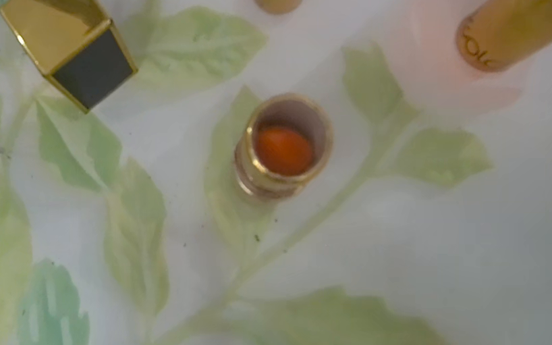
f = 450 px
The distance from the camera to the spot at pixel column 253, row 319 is 0.142 meters.
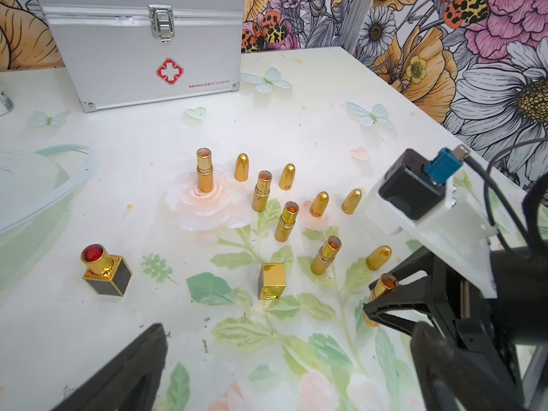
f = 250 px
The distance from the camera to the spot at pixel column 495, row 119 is 0.538 meters.
